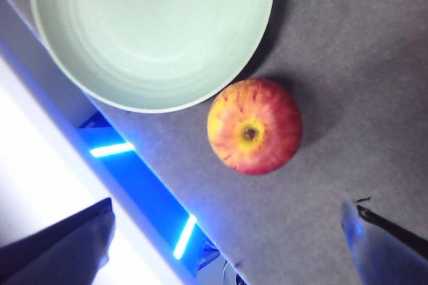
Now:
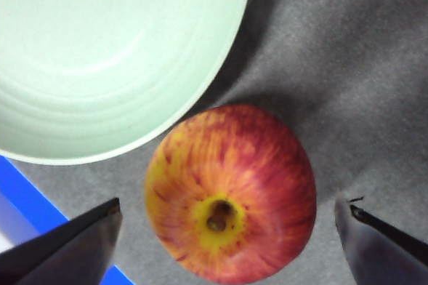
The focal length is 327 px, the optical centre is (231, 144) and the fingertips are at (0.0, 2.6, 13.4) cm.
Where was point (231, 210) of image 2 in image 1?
[256, 131]
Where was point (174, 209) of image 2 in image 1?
[227, 126]
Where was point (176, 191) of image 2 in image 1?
[229, 115]
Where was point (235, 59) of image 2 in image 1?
[257, 56]
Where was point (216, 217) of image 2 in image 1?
[248, 134]
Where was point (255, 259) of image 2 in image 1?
[268, 154]
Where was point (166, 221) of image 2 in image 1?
[222, 133]
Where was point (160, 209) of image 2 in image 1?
[219, 126]
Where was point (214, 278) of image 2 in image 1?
[245, 168]
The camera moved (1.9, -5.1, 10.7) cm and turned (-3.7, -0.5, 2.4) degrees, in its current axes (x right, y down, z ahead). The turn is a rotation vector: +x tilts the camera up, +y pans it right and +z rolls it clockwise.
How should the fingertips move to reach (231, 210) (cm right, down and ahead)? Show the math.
In image 1: (256, 131)
Lens distortion: small
Without the rotation = (256, 131) rotated by (3.7, 0.5, -2.4) degrees = (258, 109)
Shift in y = 109 − 210 = -101 px
Pixels from centre = 109 − 144 = -35 px
Depth = (focal length × move down − pixels from centre × move ahead) / shift = (327 × (-5.1) − (-35) × 10.7) / (-101) = (-1667.7 − (-374.5)) / (-101) = -1293.2 / (-101) = 12.8 cm
Right of the camera = (x − centre x) × depth / focal length = (231 − 231) × 12.8 / 327 = 0.0 cm
Down from the camera = (y − centre y) × depth / focal length = (210 − 144) × 12.8 / 327 = 2.6 cm
From the fingertips = (right, down, depth) − fingertips = (0.0, 2.6, 12.8) − (0.0, 2.6, 13.4) = (0.0, 0.0, -0.6) cm
Would the fingertips close on that exact spot? yes
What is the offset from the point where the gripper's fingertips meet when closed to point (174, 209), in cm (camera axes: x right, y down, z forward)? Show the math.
In image 1: (227, 126)
Lens distortion: small
Without the rotation = (227, 126) rotated by (3.7, 0.5, -2.4) degrees = (229, 105)
Shift in y = 105 − 209 = -104 px
Pixels from centre = 105 − 144 = -39 px
Depth = (focal length × move down − pixels from centre × move ahead) / shift = (327 × (-5.1) − (-39) × 10.7) / (-104) = (-1667.7 − (-417.3)) / (-104) = -1250.4 / (-104) = 12.0 cm
Right of the camera = (x − centre x) × depth / focal length = (174 − 231) × 12.0 / 327 = -2.1 cm
Down from the camera = (y − centre y) × depth / focal length = (209 − 144) × 12.0 / 327 = 2.4 cm
From the fingertips = (right, down, depth) − fingertips = (-2.1, 2.4, 12.0) − (0.0, 2.6, 13.4) = (-2.1, -0.2, -1.4) cm
Would the fingertips close on that exact spot? maybe
